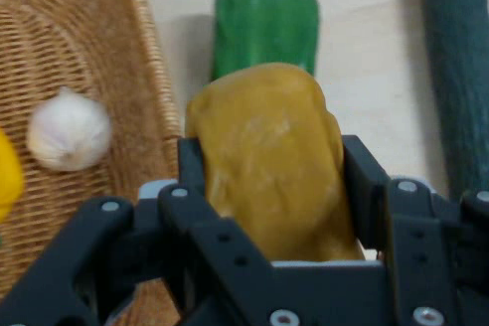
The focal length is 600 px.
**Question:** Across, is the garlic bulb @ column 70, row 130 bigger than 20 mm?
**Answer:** yes

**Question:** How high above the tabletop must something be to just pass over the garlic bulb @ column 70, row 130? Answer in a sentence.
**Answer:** Measured up from the tabletop, the highest point of the garlic bulb @ column 70, row 130 is at 53 mm.

